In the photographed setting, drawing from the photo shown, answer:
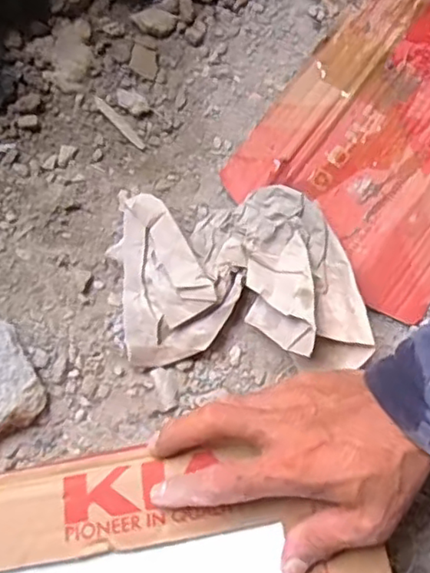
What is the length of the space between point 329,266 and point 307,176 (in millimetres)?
83

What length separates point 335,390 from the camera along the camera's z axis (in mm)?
383

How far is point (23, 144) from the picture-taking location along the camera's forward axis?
20.87 inches

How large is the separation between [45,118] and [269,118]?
7.66 inches

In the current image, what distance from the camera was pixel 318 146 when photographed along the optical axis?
1.665ft

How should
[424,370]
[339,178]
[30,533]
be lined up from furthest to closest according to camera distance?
[339,178] > [30,533] > [424,370]

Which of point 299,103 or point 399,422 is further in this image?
point 299,103

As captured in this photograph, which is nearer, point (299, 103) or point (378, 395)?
point (378, 395)

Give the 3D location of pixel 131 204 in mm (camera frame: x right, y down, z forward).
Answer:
(-66, -66, 490)

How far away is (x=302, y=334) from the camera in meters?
0.45

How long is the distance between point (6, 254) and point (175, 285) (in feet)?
0.51

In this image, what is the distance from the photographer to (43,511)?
15.71 inches

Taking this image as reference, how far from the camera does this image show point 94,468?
1.333ft

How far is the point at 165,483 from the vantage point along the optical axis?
0.39m

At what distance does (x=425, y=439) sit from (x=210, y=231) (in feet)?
0.75

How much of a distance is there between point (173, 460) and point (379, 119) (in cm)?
31.8

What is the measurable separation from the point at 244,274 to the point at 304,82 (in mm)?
177

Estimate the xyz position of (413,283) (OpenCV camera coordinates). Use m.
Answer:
(0.163, -0.002, 0.495)

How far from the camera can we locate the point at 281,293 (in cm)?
46.7

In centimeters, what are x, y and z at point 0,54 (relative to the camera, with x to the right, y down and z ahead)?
(-19.0, -20.6, 53.9)

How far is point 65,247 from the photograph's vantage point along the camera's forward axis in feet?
1.72

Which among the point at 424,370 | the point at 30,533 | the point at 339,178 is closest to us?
the point at 424,370

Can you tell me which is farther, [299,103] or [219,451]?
[299,103]
